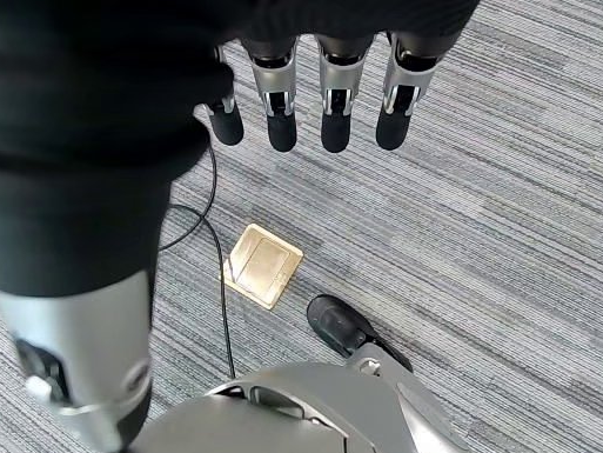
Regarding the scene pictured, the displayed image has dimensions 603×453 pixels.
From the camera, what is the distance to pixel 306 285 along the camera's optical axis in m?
0.619

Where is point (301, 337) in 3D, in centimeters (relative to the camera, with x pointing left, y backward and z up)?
(0.0, -61.3, -18.2)

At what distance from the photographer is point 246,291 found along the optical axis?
2.056ft

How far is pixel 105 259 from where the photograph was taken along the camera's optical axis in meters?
0.070

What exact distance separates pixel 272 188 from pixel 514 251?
41.0cm

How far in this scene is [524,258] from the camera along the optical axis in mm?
583

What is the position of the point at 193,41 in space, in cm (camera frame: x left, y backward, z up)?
(1.7, -5.8, 2.9)

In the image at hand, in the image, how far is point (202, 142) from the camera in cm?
7.2

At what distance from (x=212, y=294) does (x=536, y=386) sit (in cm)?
52.6

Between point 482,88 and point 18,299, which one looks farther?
point 482,88

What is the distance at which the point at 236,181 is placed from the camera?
65.8 centimetres

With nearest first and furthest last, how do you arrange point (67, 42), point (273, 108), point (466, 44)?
point (67, 42), point (273, 108), point (466, 44)

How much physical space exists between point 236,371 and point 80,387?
22.90 inches

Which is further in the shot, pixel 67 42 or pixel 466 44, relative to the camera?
pixel 466 44

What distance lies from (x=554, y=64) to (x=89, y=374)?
0.788m

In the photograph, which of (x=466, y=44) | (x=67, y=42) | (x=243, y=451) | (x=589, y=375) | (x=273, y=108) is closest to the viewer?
(x=67, y=42)

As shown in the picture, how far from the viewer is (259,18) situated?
0.231ft

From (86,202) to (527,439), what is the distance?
694 millimetres

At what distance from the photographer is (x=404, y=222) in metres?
0.613

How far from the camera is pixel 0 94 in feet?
0.171

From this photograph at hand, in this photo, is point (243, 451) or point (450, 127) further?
point (450, 127)

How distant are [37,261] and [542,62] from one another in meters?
0.778

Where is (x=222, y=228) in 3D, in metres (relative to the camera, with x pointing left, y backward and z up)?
(0.138, -0.649, -0.003)
